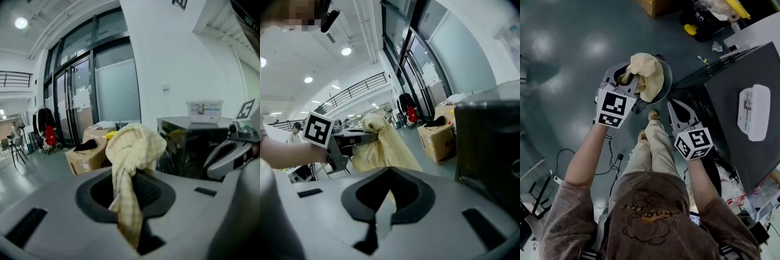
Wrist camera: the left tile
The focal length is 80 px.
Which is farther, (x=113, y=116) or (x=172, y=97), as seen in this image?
(x=113, y=116)

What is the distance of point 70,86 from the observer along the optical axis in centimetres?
142.9

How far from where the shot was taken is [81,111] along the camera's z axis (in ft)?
5.122

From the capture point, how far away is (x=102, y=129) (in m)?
1.121

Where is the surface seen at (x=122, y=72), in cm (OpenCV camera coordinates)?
(-12.0, -107.1, 123.5)

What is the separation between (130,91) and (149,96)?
0.481 metres

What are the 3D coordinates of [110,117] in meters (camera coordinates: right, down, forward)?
(-0.399, -0.261, 1.485)

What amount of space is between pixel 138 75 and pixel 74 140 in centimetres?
212.6

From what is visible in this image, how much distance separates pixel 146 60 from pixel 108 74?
2.670 ft

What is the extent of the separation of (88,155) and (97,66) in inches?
69.31

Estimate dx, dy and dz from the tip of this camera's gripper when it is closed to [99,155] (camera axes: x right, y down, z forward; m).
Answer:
(-0.359, 0.259, 0.746)

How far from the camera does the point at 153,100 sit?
0.977m

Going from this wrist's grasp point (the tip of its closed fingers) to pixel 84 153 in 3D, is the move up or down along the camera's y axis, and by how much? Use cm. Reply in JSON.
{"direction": "down", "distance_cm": 23.7}

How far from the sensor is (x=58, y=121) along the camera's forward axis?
178.0 centimetres

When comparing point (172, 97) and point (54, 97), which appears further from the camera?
point (54, 97)

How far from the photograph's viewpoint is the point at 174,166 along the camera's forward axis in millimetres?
273

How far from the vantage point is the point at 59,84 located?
1530 millimetres

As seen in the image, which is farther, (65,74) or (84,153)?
(65,74)

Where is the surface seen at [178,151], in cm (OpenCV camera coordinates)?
(17.2, 7.6, 24.5)

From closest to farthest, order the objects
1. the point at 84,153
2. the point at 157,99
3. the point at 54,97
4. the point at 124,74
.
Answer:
the point at 84,153 < the point at 157,99 < the point at 124,74 < the point at 54,97

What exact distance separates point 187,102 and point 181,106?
0.818 metres

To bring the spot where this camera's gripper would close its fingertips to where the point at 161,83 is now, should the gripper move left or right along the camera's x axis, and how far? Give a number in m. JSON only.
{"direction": "right", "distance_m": 0.434}

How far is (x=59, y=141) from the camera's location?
73.79 inches

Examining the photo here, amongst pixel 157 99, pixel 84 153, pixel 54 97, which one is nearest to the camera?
pixel 84 153

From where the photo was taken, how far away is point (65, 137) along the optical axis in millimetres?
1881

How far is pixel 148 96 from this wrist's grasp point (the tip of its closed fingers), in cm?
102.3

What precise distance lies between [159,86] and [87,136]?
1298 millimetres
